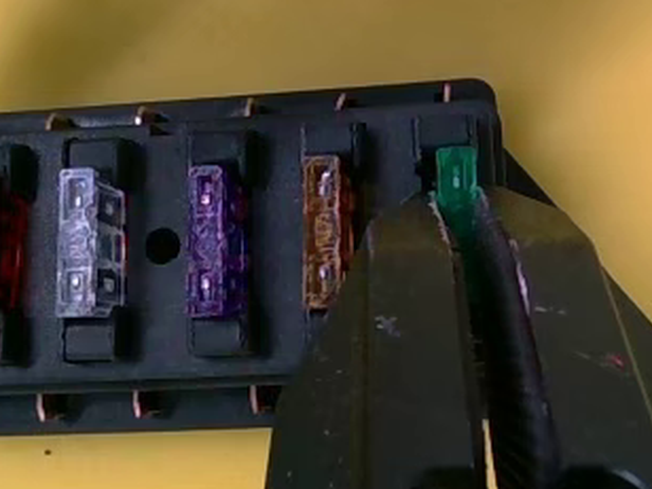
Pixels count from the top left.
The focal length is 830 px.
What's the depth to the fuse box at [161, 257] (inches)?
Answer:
4.9 inches.
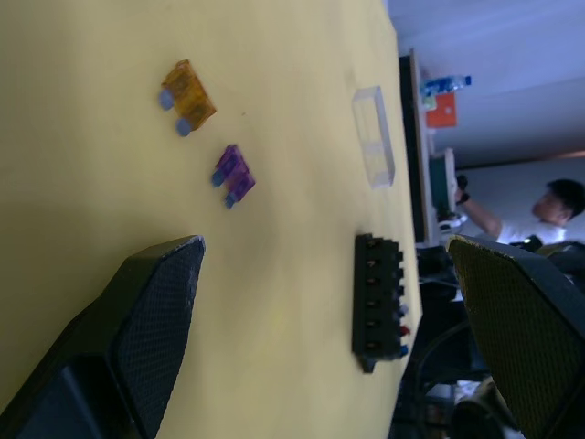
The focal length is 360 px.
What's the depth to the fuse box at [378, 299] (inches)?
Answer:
10.6 inches.
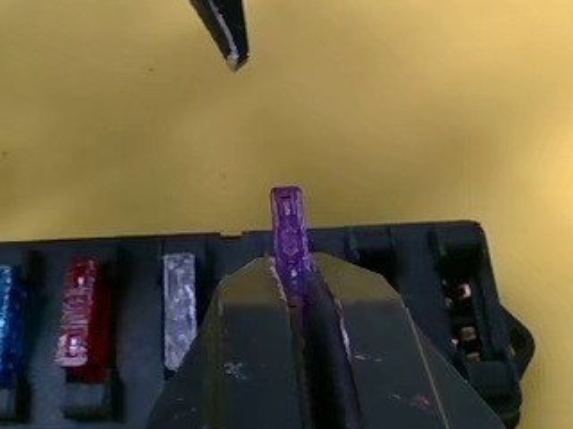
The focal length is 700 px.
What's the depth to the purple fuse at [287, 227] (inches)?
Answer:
4.2 inches.
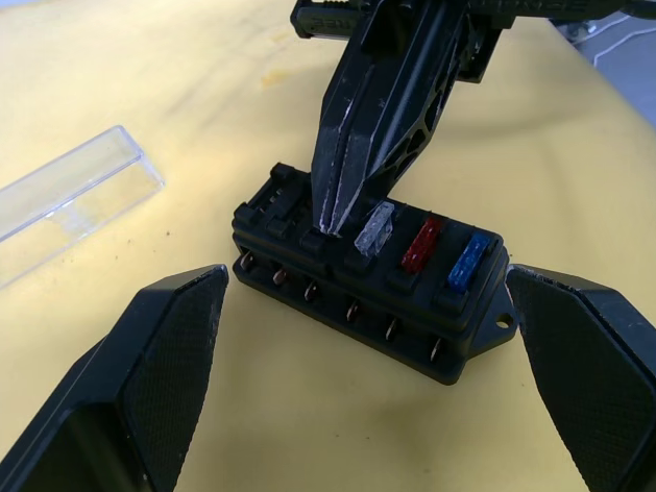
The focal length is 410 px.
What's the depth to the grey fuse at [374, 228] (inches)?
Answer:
5.0 inches.
